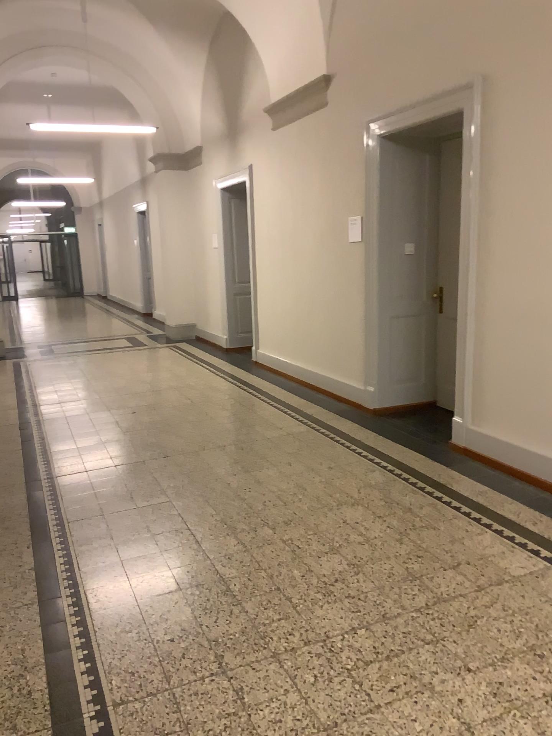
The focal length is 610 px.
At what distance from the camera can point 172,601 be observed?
265cm

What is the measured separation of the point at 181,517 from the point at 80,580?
74 cm

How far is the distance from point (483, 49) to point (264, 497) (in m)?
3.11

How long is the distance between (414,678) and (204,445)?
276cm

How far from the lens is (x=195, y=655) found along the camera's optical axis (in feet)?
7.56

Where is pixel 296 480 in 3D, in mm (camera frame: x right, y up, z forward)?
(138, -780, 3955)

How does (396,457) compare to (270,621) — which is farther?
(396,457)

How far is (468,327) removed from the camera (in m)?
4.20

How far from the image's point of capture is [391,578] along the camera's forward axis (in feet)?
9.13

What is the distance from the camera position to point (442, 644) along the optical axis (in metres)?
2.32

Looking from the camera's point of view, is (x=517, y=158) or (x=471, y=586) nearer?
(x=471, y=586)

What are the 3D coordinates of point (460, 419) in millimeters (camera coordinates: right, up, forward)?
(1330, -430, 4375)

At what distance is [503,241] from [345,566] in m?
2.27

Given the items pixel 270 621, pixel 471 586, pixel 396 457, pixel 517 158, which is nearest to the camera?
pixel 270 621

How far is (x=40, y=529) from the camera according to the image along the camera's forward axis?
133 inches

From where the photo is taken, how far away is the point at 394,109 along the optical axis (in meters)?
4.58

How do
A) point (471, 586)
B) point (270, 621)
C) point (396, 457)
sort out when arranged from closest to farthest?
point (270, 621), point (471, 586), point (396, 457)

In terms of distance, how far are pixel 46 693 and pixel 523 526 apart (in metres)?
2.38

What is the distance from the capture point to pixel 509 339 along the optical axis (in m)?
3.89

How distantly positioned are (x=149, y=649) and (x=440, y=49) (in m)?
4.05

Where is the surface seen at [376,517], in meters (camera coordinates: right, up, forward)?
(0.57, -0.88, 3.40)

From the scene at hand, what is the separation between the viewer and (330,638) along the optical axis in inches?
93.7
